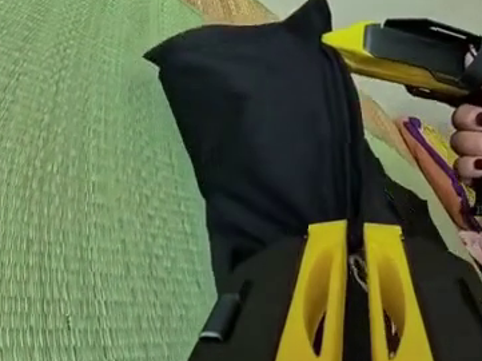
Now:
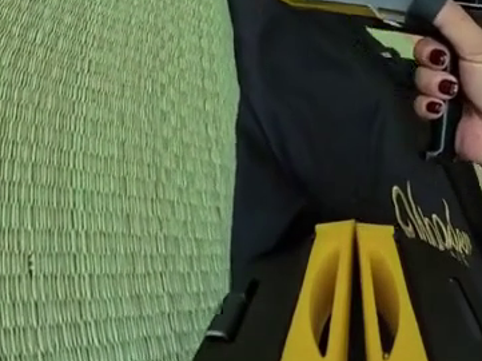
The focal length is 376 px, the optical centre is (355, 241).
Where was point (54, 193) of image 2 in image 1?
[81, 274]
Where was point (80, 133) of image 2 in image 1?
[91, 234]
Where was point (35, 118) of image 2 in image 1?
[61, 225]
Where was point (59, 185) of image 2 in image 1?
[84, 269]
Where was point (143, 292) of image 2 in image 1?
[148, 340]
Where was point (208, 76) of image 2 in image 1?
[180, 186]
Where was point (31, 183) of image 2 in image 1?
[65, 268]
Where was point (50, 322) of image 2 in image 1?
[85, 358]
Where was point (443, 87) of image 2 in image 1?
moved
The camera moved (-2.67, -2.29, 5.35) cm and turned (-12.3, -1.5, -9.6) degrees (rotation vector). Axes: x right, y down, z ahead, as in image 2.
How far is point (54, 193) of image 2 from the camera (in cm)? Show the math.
Same point in image 1: (81, 274)
Lens distortion: too large to triangulate
Depth by eye ~ 9.9 cm
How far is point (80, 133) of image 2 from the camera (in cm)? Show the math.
Same point in image 1: (91, 234)
Lens distortion: too large to triangulate
Depth by eye ~ 11.3 cm
